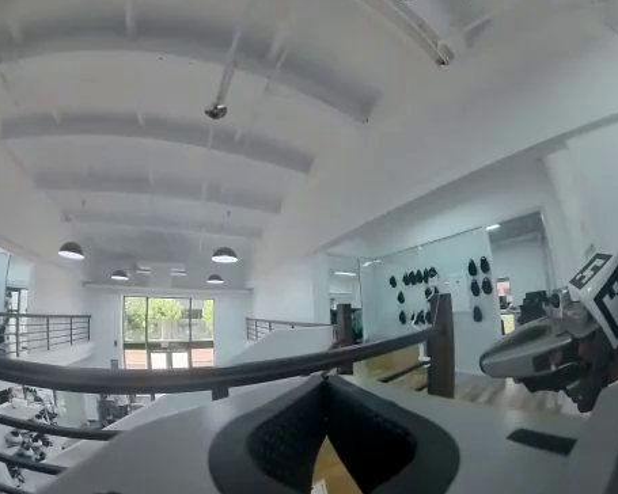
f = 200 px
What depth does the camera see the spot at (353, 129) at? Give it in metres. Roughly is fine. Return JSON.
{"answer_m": 2.70}
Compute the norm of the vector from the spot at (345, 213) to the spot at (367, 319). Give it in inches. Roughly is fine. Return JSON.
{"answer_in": 104}
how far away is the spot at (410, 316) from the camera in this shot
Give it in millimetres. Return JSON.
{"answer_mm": 3593}
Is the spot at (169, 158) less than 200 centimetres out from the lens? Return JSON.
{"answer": false}
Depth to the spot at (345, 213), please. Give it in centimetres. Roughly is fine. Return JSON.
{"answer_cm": 267}
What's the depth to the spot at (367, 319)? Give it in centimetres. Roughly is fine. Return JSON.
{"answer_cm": 417}
